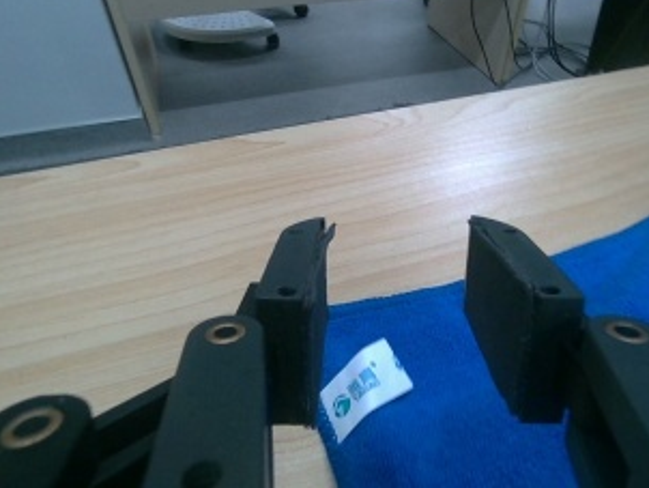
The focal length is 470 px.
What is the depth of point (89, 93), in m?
1.198
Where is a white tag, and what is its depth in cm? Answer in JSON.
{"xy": [370, 383], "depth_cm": 17.0}
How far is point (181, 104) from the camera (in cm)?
147.0
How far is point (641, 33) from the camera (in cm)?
127.7
